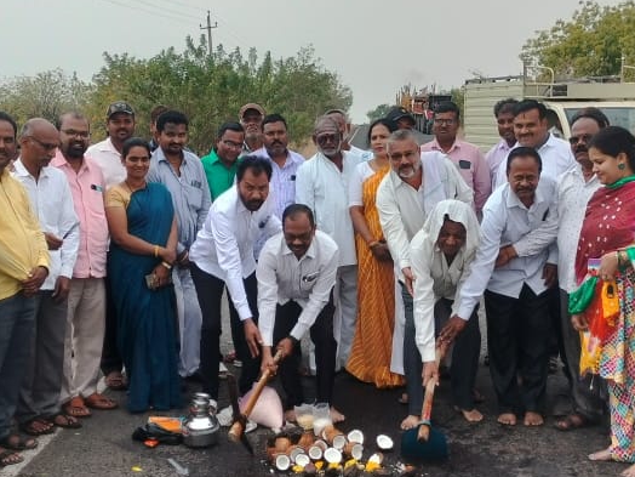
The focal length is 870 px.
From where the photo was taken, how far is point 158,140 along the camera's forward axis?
6.51 m

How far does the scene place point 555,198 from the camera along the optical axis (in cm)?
551

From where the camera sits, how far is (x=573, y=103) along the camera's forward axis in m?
12.9

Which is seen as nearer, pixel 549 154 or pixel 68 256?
pixel 68 256

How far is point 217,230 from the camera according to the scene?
559 cm

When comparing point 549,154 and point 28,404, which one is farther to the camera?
point 549,154

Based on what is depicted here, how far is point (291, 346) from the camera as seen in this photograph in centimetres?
531

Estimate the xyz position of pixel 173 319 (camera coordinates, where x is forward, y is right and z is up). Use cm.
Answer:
(589, -98, -55)

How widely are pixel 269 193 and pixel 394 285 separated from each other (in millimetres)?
1086

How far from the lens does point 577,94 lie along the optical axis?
13811mm

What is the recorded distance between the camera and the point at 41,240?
16.6ft

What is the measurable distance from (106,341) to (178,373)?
824 millimetres

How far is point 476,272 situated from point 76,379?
8.90 ft

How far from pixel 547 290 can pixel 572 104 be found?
25.8ft

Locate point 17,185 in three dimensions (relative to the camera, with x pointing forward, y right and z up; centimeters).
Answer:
(497, -171, 30)

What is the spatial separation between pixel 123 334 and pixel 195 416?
99 cm

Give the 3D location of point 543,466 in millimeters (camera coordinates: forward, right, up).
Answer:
(4754, 1239, -1250)

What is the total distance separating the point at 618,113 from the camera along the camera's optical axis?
11.8m

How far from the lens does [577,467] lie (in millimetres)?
4721

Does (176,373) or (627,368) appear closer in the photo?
(627,368)

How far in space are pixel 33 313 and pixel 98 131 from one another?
17.1 metres
